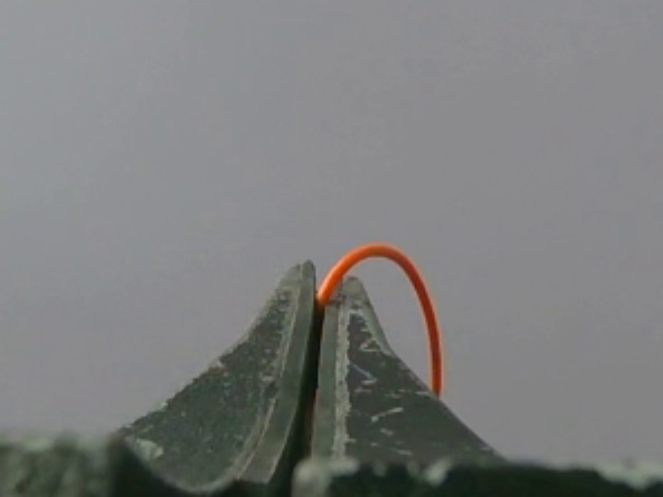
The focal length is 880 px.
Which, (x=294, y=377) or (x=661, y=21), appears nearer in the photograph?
(x=294, y=377)

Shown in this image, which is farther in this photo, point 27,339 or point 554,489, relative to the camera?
point 27,339

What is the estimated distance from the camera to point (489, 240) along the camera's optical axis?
67.8cm

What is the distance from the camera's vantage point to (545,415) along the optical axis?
27.62 inches

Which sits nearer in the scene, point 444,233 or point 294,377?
point 294,377

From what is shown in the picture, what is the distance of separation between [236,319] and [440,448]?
597 millimetres

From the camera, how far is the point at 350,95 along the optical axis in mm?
653

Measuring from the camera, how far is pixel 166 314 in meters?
0.664

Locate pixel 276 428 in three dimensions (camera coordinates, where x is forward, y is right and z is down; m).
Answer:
(0.085, -0.005, 0.017)

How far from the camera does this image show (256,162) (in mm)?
654

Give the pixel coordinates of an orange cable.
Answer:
(377, 249)

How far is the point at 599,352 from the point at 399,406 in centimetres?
64.5

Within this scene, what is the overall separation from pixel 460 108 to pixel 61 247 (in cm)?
31.4

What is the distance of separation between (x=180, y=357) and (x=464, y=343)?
0.716ft

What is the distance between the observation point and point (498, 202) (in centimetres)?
67.5

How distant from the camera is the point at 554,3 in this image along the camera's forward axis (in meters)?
0.658

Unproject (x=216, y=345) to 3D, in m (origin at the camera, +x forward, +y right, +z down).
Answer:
(0.671, -0.086, 0.072)

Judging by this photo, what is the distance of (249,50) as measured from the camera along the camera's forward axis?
2.109ft
